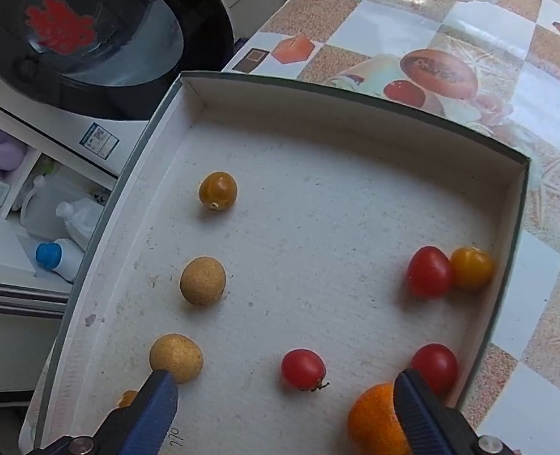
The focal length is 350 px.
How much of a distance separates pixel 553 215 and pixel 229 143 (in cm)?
19.9

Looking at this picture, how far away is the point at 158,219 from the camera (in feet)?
0.70

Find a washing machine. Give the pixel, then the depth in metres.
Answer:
(94, 39), 0.444 metres

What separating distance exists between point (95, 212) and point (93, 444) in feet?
2.58

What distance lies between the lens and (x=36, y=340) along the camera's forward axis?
58.0cm

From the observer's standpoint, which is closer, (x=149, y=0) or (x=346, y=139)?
(x=346, y=139)

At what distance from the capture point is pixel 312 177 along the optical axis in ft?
0.63

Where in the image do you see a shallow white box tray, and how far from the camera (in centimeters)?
[514,215], 13.3 centimeters

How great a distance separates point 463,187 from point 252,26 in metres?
1.12

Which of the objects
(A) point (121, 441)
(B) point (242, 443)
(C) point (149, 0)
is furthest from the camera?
(C) point (149, 0)

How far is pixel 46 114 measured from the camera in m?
0.64

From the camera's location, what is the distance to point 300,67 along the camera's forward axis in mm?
225

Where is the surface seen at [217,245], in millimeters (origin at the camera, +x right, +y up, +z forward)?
(-35, -10, 195)

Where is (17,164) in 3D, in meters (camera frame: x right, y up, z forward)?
(-0.645, 0.188, 0.680)

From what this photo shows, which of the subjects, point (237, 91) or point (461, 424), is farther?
point (237, 91)

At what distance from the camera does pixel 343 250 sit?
0.573 ft

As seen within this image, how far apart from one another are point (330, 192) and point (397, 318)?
7.5 centimetres

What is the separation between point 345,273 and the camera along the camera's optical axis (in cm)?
17.0

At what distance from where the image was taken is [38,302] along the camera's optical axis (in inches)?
17.90
